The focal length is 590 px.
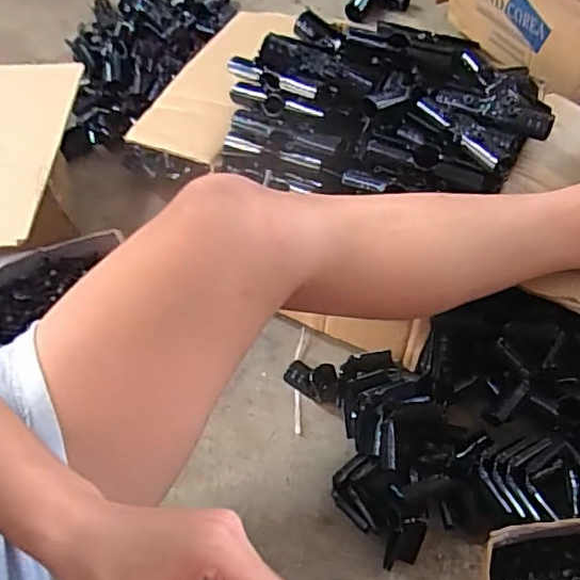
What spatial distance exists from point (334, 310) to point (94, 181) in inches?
20.79

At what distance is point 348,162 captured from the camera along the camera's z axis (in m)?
0.674

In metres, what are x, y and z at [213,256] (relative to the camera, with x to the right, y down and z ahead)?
(-0.056, -0.023, 0.491)

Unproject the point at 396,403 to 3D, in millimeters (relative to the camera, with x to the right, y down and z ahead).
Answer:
(114, 122, 614)

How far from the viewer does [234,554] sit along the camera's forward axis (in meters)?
0.308

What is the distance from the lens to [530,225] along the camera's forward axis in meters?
0.568

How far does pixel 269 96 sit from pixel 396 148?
0.540ft

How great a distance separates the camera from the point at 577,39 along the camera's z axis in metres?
0.737

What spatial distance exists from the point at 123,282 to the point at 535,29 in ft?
2.055

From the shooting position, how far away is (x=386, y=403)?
61.7cm

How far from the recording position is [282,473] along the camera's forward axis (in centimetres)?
65.9

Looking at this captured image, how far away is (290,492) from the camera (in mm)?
648

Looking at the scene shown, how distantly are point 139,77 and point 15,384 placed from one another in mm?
648

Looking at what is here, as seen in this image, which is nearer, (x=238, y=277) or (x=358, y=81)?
(x=238, y=277)

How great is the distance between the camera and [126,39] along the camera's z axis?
1.016 m

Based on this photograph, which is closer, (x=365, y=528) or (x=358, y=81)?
(x=365, y=528)

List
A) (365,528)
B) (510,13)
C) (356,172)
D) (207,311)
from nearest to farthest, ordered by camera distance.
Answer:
1. (207,311)
2. (365,528)
3. (356,172)
4. (510,13)

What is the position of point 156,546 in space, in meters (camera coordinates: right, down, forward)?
(-0.069, 0.135, 0.313)

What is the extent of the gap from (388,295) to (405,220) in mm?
72

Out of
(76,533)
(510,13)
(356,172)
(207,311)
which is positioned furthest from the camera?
(510,13)

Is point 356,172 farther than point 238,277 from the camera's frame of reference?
Yes

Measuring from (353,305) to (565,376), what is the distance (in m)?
0.250

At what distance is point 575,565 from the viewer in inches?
19.63
